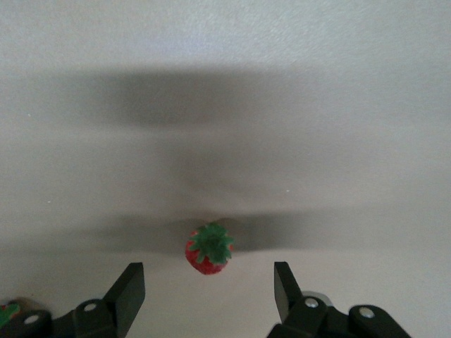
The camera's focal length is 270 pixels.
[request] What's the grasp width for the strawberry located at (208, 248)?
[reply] 3.2cm
